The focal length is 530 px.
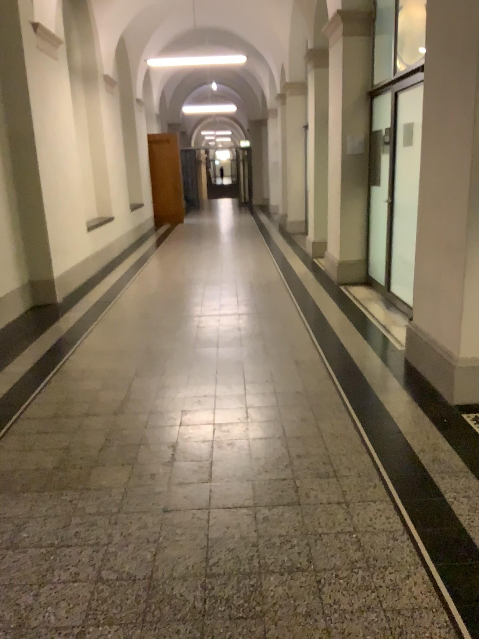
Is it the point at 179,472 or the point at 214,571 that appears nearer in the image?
the point at 214,571

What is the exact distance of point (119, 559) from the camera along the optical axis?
81.8 inches

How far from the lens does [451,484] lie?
2.44 metres

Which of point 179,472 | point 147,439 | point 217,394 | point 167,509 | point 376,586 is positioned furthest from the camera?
point 217,394

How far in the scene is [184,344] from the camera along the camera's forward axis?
455 centimetres

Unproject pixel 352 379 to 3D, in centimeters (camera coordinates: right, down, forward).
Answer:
(77, 43, 371)

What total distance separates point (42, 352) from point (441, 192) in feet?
10.8

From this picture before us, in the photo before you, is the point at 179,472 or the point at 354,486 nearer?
the point at 354,486

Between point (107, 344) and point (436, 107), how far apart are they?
3.12m

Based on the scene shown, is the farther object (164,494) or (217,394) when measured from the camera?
(217,394)

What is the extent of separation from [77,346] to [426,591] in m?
3.52

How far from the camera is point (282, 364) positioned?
402cm

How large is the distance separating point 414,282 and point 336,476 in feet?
5.33

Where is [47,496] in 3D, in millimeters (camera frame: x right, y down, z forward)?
(-900, 834, 2490)

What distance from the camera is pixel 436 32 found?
303 centimetres

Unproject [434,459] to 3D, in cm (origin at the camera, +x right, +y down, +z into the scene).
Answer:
(96, 70, 266)

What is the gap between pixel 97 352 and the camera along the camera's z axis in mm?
4469

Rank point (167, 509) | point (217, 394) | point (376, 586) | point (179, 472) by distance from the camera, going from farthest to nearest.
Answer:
point (217, 394)
point (179, 472)
point (167, 509)
point (376, 586)

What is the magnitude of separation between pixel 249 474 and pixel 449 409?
1.32m

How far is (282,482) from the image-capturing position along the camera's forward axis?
2543mm

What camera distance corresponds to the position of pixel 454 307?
3.32m

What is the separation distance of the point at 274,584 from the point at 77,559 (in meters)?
0.78

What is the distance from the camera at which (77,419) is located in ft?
10.7
